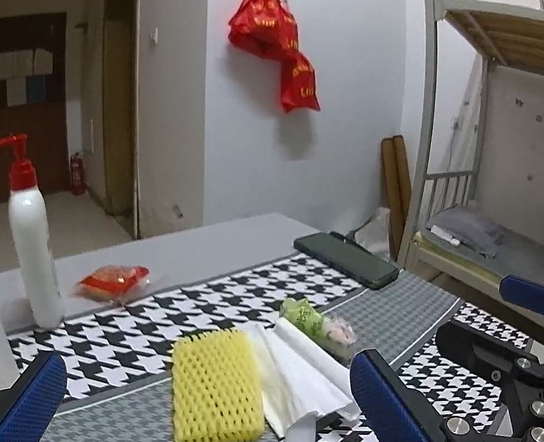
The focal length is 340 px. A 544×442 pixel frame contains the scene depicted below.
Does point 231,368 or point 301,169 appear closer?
point 231,368

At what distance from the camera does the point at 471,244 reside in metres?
1.378

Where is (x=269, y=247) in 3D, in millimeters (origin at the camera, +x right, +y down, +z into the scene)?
(-3, 42, 547)

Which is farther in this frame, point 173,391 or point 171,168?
point 171,168

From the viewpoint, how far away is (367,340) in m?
0.345

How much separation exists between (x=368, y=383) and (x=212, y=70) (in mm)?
1394

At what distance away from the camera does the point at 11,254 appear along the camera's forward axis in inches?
73.17

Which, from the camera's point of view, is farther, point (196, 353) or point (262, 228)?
point (262, 228)

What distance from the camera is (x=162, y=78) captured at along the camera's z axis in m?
1.584

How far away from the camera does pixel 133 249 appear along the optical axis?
0.488 meters

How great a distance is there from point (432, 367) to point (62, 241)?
2487 mm

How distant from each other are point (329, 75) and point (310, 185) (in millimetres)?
619

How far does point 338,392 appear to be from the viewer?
0.239 m

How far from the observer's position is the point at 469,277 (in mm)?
1236

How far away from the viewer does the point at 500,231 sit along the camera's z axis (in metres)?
1.589

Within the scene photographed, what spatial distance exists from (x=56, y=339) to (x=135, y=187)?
1.950 m

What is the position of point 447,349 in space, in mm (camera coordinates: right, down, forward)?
(85, 57, 139)

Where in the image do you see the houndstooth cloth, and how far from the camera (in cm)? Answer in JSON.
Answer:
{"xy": [116, 344], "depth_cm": 29.2}
